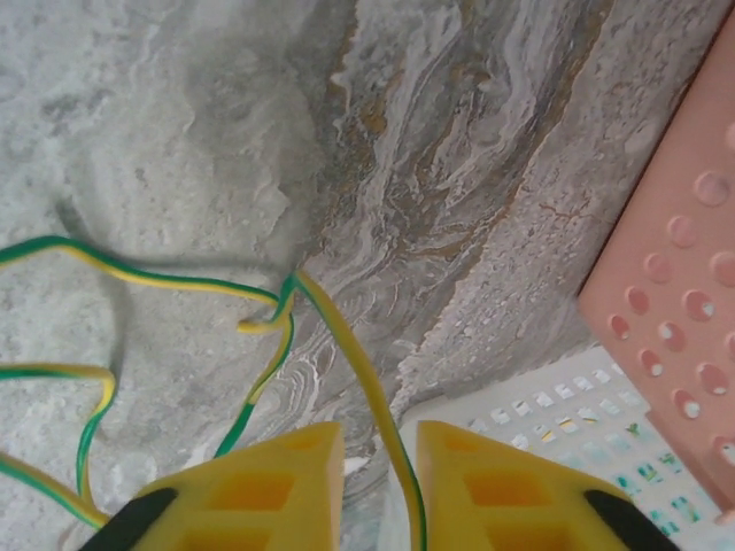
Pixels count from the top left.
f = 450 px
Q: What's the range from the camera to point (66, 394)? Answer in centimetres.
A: Approximately 11.1 cm.
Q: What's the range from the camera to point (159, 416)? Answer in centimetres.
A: Approximately 13.2 cm.
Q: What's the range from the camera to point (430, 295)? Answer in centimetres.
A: Approximately 14.2 cm.
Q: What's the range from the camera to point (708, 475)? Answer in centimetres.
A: Approximately 12.7 cm.
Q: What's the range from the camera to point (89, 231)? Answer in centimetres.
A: Approximately 8.5 cm.
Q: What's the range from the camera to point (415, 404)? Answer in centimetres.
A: Approximately 19.4 cm.
